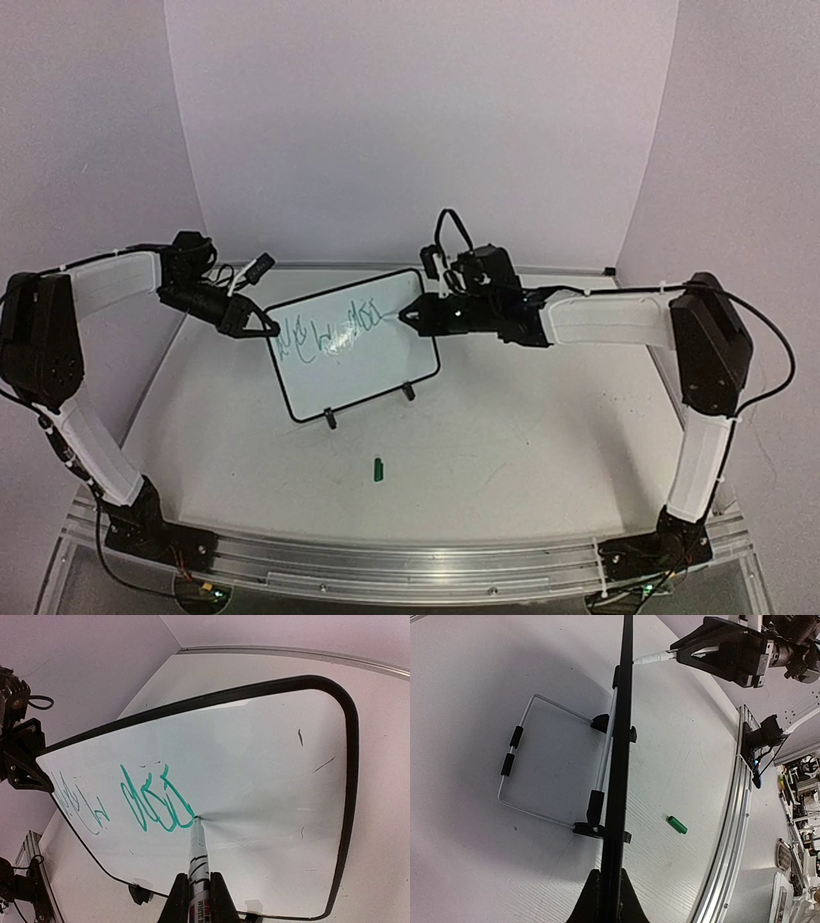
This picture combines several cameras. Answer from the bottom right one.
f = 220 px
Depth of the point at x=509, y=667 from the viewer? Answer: 282 millimetres.
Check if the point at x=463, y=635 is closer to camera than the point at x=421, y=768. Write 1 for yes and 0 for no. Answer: 0
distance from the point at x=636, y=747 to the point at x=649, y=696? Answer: 137 millimetres.
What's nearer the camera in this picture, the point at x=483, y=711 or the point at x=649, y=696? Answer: The point at x=483, y=711.
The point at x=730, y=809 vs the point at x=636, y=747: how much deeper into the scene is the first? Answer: 92 millimetres.
